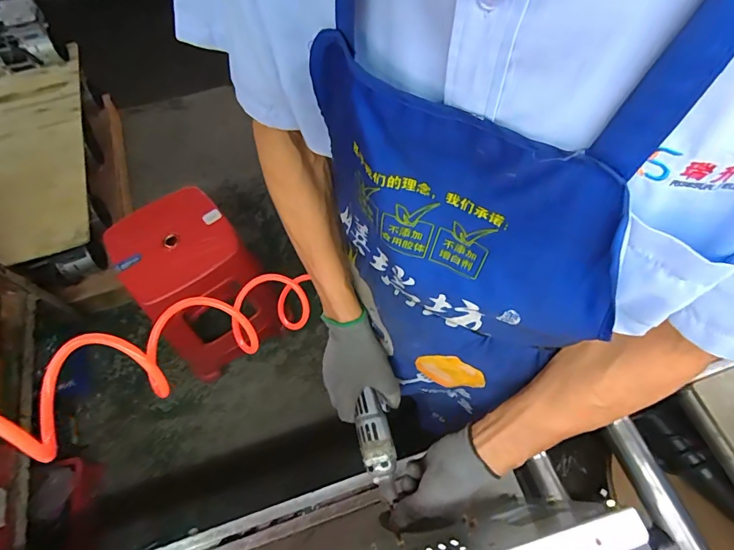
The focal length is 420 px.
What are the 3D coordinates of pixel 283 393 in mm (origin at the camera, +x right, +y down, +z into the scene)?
(-274, 387, 1375)

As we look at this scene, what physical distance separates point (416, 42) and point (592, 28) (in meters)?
0.083

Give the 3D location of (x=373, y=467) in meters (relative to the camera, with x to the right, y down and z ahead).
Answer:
(0.008, 0.236, 0.514)

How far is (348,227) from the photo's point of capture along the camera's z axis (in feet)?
1.374

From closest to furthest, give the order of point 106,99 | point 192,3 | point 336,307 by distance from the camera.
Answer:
point 192,3
point 336,307
point 106,99

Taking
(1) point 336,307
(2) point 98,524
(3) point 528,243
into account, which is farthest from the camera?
(2) point 98,524

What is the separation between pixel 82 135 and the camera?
158.1 cm

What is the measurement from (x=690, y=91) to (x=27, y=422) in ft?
4.512

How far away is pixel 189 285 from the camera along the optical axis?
1.037m

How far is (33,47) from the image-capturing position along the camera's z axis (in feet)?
5.394

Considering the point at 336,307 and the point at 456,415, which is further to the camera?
the point at 456,415

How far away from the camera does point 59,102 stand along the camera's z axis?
161.8 centimetres

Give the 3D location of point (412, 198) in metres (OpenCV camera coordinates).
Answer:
(0.032, -0.053, 0.293)

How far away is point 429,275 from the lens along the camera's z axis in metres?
0.341

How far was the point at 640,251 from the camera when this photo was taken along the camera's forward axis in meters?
0.229

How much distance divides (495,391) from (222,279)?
0.852m

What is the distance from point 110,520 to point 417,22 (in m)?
1.457

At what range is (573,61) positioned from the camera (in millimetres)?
176

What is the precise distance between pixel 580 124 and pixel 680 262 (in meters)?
0.090

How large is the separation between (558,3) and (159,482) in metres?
1.502

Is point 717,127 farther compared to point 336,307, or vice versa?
point 336,307

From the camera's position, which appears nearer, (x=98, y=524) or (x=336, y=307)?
(x=336, y=307)

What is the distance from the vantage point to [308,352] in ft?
4.786
